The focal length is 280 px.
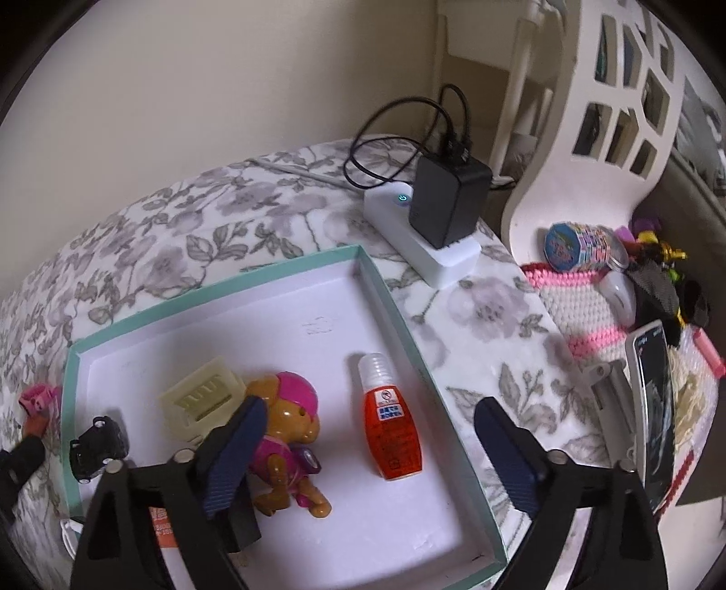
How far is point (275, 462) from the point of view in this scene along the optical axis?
112mm

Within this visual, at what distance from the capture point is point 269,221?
0.856 ft

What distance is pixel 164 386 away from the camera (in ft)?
0.544

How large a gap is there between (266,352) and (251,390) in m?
0.060

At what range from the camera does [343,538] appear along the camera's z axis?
123mm

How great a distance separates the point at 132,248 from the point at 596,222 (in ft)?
1.977

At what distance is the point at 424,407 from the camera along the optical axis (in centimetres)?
15.9

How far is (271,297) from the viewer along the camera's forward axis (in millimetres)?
209

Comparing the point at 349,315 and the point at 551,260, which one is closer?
the point at 349,315

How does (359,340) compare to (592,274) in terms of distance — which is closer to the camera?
(359,340)

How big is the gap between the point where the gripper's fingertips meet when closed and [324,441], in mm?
52

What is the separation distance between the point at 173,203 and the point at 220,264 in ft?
0.618

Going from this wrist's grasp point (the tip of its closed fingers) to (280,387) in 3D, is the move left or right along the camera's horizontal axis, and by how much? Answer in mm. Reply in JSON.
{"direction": "left", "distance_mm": 45}

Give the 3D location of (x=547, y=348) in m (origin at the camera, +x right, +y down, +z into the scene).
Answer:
(0.146, 0.023, 0.193)

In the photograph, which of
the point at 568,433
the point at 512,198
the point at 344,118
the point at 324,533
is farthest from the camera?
the point at 344,118

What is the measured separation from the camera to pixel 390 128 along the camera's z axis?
16.53 inches

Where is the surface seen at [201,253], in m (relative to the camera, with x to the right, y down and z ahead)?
(-0.168, -0.066, 0.240)

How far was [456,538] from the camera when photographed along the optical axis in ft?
0.398

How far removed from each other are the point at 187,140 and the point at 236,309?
35.6cm

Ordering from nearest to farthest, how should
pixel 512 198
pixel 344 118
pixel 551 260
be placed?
1. pixel 512 198
2. pixel 551 260
3. pixel 344 118

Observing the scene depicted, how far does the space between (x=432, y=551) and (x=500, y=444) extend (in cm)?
10.1

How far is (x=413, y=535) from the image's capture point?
124 millimetres

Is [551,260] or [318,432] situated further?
[551,260]

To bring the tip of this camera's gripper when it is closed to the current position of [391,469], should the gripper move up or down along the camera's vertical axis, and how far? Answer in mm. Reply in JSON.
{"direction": "down", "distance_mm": 41}

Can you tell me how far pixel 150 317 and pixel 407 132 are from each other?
49.8cm

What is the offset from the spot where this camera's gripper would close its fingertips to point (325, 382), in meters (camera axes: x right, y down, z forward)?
(-0.029, 0.004, 0.047)

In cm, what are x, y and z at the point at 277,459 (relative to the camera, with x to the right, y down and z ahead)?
(-4.2, 6.4, 11.3)
